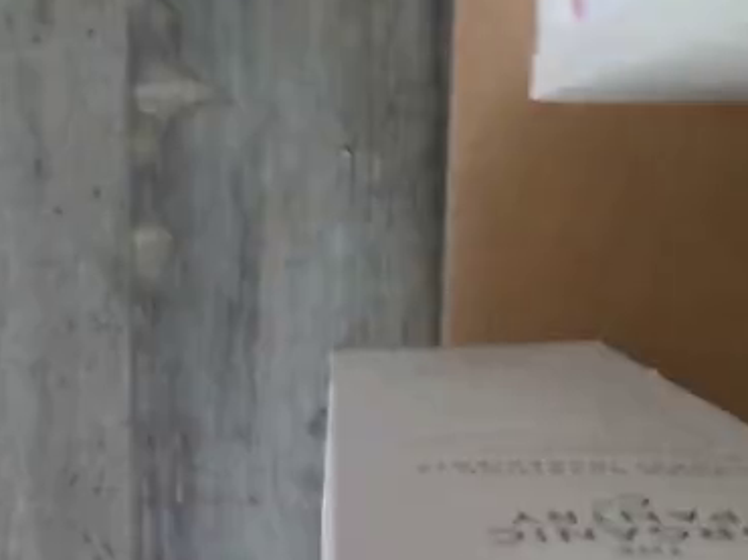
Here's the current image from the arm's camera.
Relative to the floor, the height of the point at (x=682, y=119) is 7.4 cm.
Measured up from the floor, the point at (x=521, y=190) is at 7.1 cm.
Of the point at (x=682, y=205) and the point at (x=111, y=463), the point at (x=111, y=463) is lower.
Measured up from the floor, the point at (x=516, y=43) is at 7.2 cm.
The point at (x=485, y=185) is 7.0 cm above the floor.
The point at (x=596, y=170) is 7.2 cm above the floor.
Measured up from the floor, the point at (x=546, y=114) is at 7.1 cm.
